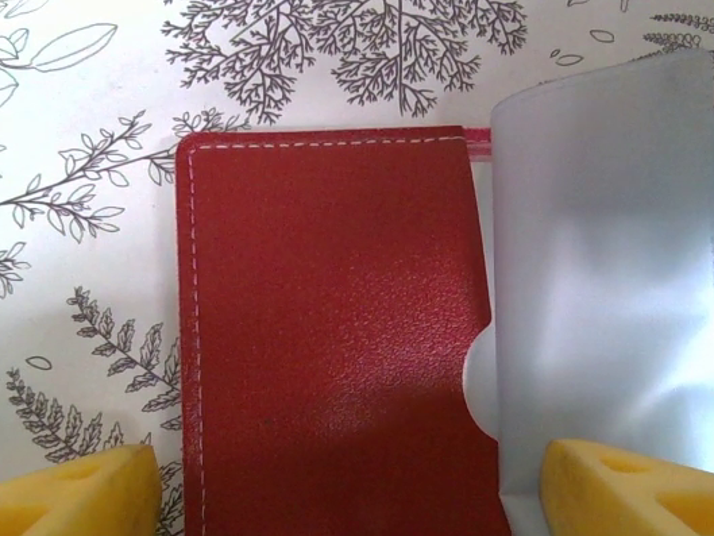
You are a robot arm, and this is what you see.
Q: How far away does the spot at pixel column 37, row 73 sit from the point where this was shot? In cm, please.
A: 11.5
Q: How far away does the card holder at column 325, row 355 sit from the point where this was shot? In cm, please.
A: 9.8
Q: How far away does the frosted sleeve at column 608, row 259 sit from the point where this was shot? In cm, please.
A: 9.5
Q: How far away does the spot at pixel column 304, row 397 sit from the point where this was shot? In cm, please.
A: 9.6
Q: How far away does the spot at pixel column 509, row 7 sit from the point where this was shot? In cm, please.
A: 12.2
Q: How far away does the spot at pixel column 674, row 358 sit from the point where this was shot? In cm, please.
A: 9.6
